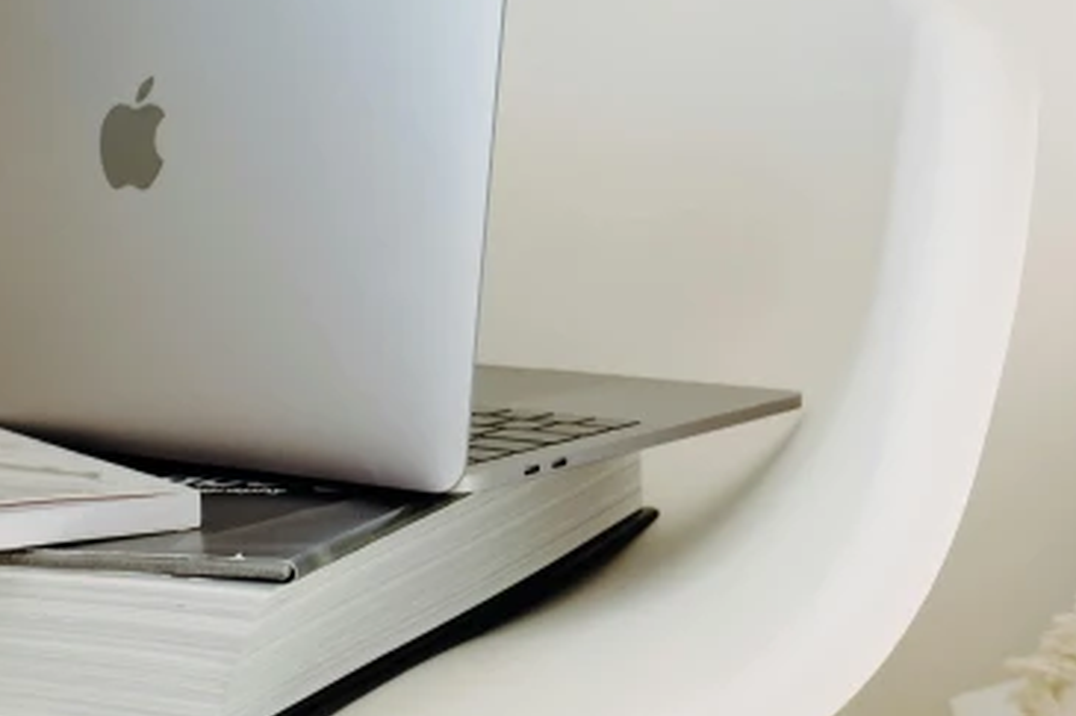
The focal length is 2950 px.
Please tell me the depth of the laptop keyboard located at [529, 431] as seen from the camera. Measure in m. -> The z-distance from the camera to the laptop keyboard located at [529, 431] is 1.153 metres.
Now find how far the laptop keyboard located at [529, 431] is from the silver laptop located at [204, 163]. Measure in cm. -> Measured in 3D, the distance from the silver laptop located at [204, 163] to the laptop keyboard located at [529, 431] is 16.1 centimetres.
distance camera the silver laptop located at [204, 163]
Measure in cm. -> In camera coordinates, the silver laptop located at [204, 163] has a depth of 112.5 centimetres.
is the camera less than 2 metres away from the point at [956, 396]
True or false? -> True
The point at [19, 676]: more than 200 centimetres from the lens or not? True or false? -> False
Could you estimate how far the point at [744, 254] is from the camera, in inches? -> In this image, the depth of the point at [744, 254] is roughly 54.0 inches.
